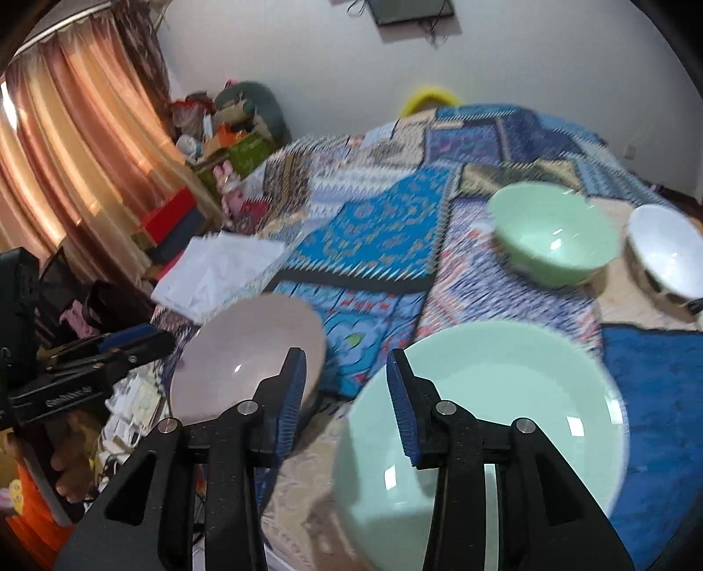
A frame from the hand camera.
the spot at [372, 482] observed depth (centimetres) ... 13.7
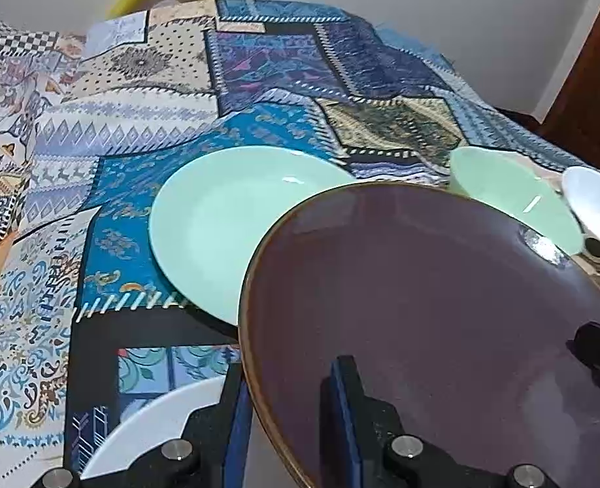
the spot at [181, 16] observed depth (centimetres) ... 64.3
